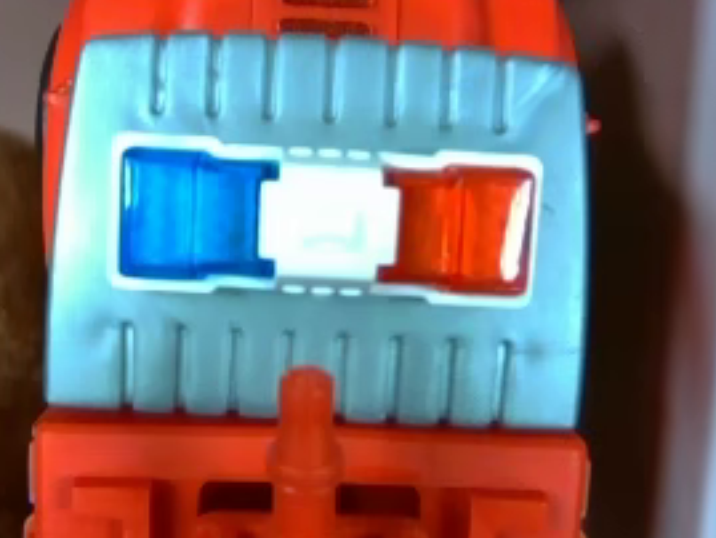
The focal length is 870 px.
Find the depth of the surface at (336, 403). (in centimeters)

Roughly 6.6 cm from the viewpoint.

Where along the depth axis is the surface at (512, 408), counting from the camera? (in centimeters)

I'd estimate 6.7 cm.

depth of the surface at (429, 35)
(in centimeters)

I'd say 7.0 cm.

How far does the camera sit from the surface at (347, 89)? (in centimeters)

That's 6.7 cm.

